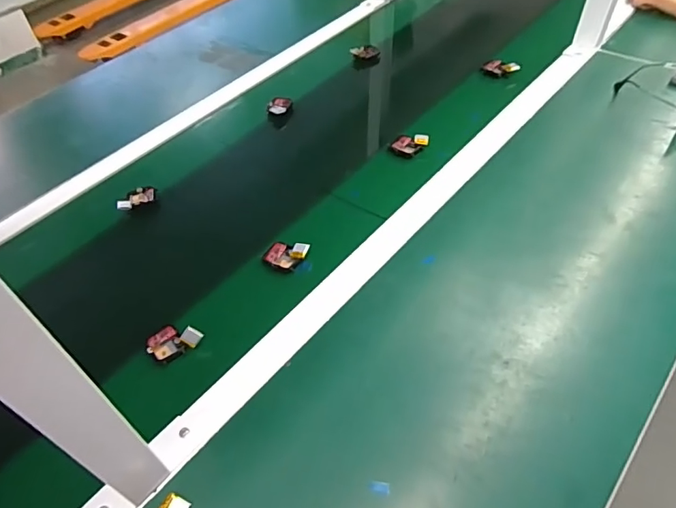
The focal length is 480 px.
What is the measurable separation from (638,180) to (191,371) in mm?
632

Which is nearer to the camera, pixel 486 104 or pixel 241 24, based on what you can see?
pixel 486 104

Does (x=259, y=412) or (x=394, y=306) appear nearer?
(x=259, y=412)

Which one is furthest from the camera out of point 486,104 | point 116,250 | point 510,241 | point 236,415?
point 486,104

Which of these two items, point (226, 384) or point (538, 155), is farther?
point (538, 155)

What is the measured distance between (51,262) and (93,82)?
0.48 m

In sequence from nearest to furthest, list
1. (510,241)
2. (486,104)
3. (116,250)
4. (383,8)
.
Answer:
(510,241)
(116,250)
(486,104)
(383,8)

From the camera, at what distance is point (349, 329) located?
51.4 cm

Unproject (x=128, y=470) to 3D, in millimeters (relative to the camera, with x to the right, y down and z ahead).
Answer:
(-192, 198, 415)

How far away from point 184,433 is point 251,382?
0.08 meters

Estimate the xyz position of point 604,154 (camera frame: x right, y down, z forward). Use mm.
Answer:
(385, -142, 746)

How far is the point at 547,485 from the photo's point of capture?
0.44 metres

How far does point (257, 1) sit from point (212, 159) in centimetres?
62.1

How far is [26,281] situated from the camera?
576 millimetres

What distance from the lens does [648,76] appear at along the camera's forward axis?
2.654 ft

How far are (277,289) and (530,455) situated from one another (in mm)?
316

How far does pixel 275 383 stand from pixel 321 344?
6.3 cm

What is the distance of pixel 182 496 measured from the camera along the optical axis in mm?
401

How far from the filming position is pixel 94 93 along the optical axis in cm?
91.1

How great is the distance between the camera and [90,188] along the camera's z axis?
704 millimetres

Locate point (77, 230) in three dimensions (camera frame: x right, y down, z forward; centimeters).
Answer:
(-36.0, -3.2, 64.0)

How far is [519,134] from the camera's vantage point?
752mm

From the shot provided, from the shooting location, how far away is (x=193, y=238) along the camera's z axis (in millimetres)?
768
